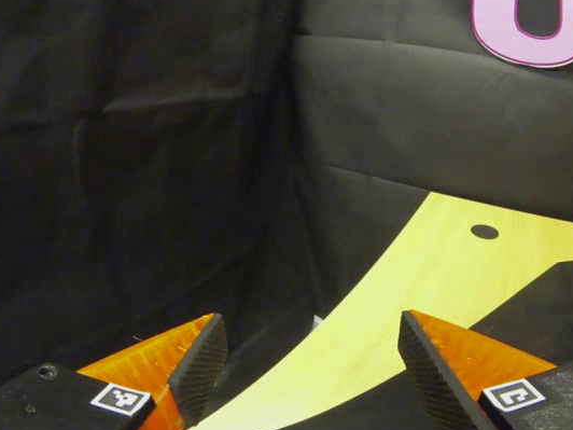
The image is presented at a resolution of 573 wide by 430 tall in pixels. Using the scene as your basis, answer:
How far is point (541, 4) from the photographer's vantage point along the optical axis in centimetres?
43.5

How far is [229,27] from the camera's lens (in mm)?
520

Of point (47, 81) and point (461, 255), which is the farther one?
point (461, 255)

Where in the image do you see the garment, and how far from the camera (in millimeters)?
(549, 302), 332 millimeters

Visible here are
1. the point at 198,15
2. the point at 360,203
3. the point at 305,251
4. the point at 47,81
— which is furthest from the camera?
the point at 305,251

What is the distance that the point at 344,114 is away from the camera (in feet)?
2.563

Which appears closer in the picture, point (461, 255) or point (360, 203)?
point (461, 255)

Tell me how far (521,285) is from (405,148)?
0.461 metres

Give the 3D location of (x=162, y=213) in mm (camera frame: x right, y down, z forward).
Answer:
(-195, 4, 514)

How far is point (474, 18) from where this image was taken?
538 mm

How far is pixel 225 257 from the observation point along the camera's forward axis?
684mm

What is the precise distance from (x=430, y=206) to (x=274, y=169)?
37.1cm

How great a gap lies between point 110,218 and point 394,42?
702mm

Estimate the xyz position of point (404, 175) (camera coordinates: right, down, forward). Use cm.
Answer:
(27.6, -10.0, 76.0)

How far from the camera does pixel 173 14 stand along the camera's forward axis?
40.9 centimetres

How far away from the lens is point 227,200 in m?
0.662

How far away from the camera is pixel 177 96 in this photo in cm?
47.9

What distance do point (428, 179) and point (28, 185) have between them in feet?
2.480
